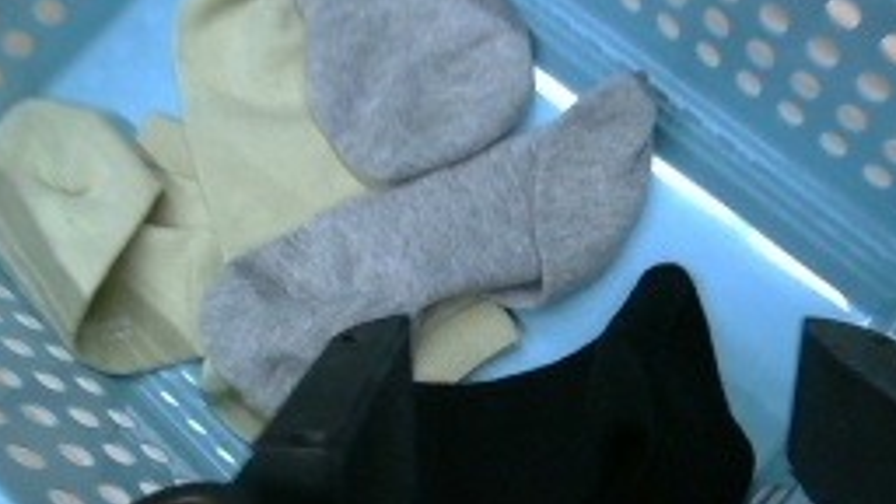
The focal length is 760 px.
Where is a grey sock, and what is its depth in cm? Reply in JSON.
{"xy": [509, 225], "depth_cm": 22.8}
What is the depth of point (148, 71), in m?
0.263
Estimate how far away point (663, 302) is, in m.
0.214
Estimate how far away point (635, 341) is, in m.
0.202
